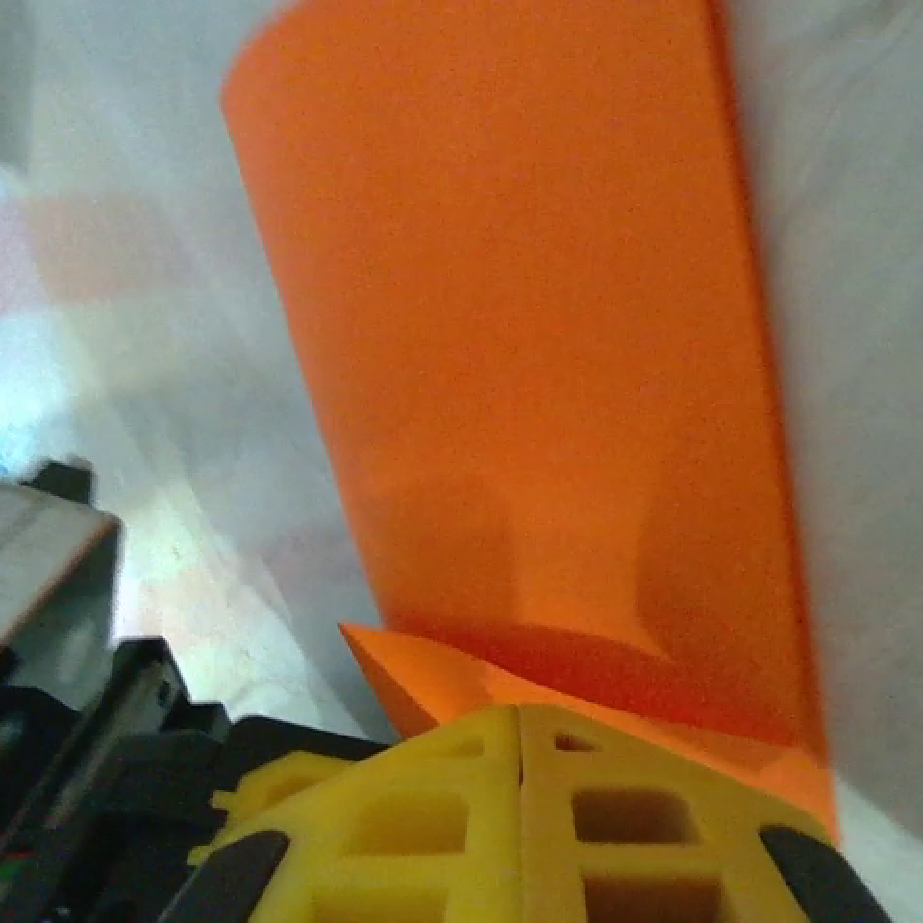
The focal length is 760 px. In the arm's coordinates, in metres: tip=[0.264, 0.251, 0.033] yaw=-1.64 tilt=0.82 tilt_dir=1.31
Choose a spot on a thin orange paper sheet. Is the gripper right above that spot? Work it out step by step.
Thin orange paper sheet: at (498, 187)
Going straight down, the gripper lands at: (633, 675)
Gap right in the picture ≈ -0.023 m
Gap up in the picture ≈ 0.066 m
Picture right, in the arm's axes = (cos(yaw), sin(yaw)) = (cos(-1.64), sin(-1.64)) = (-0.069, -0.998)
Picture up, in the arm's axes = (-sin(yaw), cos(yaw)) = (0.998, -0.069)
Move = gap right * picture right + gap up * picture up = -0.023 * (-0.069, -0.998) + 0.066 * (0.998, -0.069) = (0.067, 0.018) m
Target = tip + move = (0.264, 0.251) + (0.067, 0.018) = (0.331, 0.269) m
Distance to move = sqrt(0.067^2 + 0.018^2) = 0.069 m
Lined up (within 0.02 m)? 0.069 >= 0.02, so no
